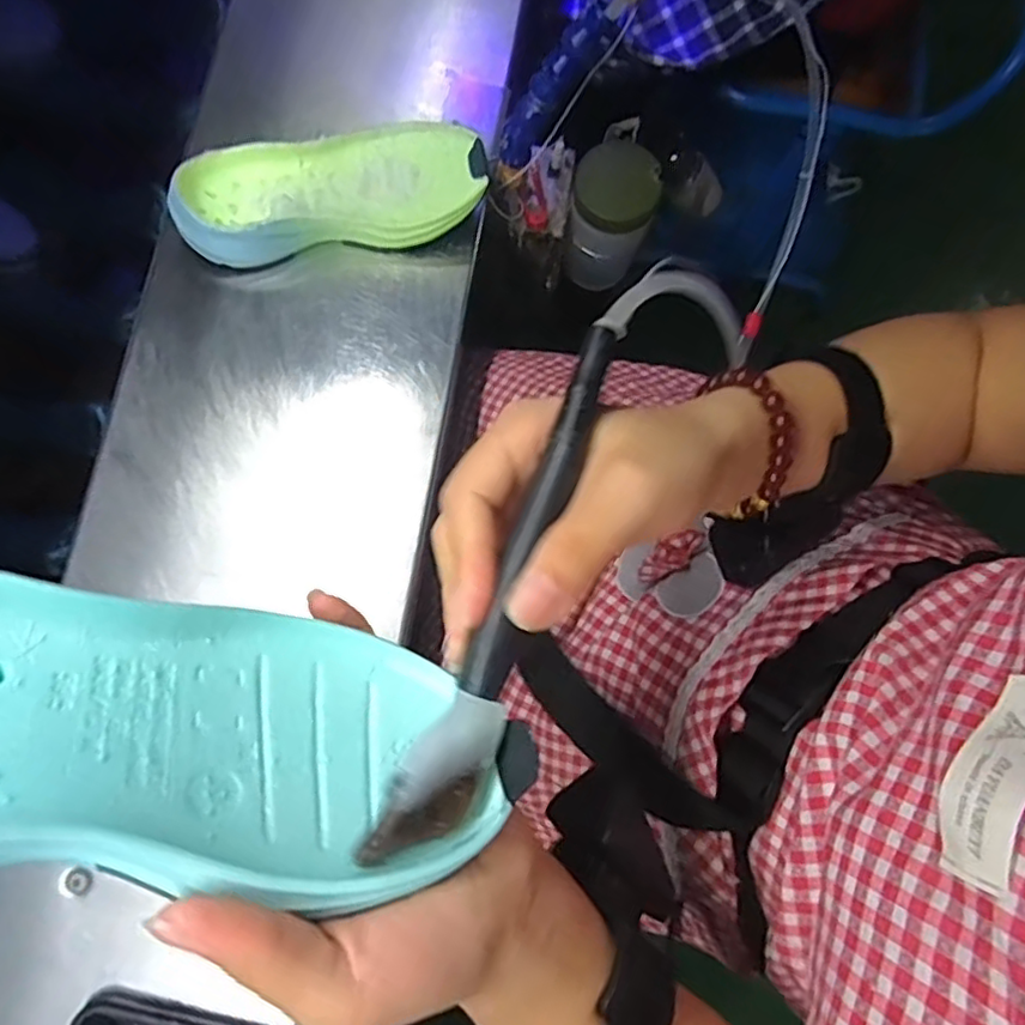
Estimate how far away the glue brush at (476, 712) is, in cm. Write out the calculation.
Opposite edges: (614, 329), (373, 865)
Actual size across the line of sight: about 18.2 cm
Size in the image = sqrt((614 - 373)^2 + (865 - 329)^2) = 588 px
Focal length: about 700 px
Depth = focal length * actual size / size in the image = 700 * 18.2 / 588 = 21.7 cm
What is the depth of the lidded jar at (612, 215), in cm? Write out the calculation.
Opposite edges: (623, 138), (600, 291)
Actual size across the line of sight: about 14.5 cm
Size in the image = sqrt((623 - 600)^2 + (291 - 138)^2) = 155 px
Depth = focal length * actual size / size in the image = 700 * 14.5 / 155 = 65.5 cm
